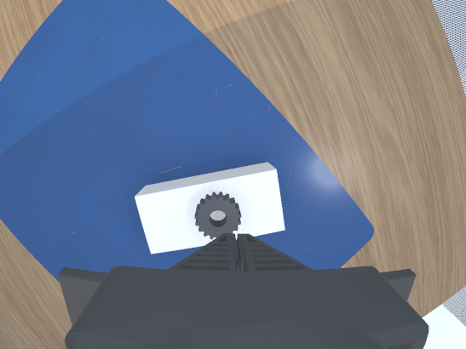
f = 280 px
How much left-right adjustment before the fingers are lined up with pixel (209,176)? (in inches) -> Left 0.7 in.
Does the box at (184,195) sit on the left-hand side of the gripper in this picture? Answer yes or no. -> Yes.
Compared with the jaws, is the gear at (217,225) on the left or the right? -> Left.
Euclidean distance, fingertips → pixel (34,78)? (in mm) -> Approx. 266 mm.
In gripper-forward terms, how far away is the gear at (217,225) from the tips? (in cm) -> Approx. 7.4 cm.
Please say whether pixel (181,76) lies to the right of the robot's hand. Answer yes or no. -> No.
